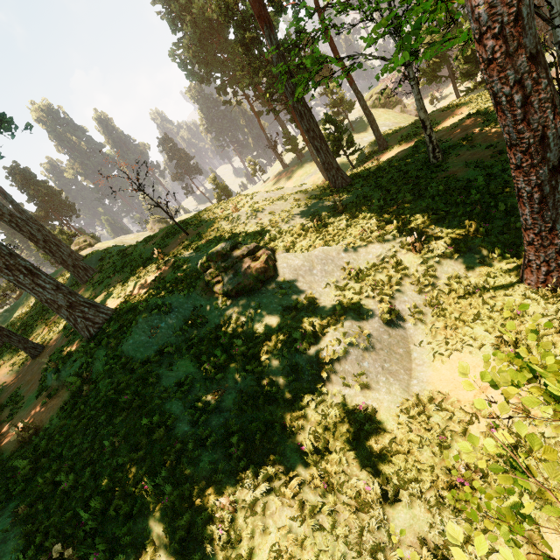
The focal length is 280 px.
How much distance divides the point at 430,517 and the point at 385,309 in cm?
497

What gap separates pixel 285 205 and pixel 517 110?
13.7 meters

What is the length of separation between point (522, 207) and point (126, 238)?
49.9 meters

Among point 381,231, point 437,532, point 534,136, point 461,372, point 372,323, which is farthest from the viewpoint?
point 381,231

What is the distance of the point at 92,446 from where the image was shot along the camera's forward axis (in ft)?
27.1

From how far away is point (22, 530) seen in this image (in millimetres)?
6988

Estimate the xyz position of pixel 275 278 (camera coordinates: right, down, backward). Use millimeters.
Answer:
(-184, -50, -10703)

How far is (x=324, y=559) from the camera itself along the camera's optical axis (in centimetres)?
484

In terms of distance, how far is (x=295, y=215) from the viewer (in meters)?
16.2

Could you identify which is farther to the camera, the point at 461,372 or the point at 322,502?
the point at 322,502

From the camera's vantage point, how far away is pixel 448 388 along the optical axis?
22.8ft

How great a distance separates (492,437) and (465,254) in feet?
18.9

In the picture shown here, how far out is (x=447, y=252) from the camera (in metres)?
9.32

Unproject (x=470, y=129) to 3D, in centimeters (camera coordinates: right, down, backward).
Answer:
(1110, -875, -1633)

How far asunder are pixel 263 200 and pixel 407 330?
1481cm

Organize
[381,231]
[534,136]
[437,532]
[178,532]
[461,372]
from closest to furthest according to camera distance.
[461,372] < [437,532] < [534,136] < [178,532] < [381,231]

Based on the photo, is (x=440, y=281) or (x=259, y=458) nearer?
(x=259, y=458)

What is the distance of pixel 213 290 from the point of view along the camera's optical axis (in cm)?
1126

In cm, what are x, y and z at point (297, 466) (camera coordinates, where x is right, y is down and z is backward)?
(40, 433, -649)

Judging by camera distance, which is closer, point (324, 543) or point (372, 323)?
point (324, 543)

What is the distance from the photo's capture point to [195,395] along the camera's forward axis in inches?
338

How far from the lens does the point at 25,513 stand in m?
7.37

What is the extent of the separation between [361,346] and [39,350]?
2023 centimetres
